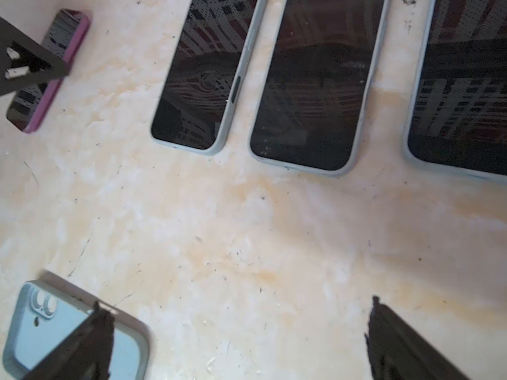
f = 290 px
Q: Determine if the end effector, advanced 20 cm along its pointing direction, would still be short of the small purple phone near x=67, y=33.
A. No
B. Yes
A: B
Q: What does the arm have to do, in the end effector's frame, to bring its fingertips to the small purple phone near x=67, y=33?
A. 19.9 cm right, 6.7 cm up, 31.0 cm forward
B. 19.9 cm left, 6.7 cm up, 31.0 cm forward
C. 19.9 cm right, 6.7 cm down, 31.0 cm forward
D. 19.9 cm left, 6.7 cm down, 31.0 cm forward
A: B
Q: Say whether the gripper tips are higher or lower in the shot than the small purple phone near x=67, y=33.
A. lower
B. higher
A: A
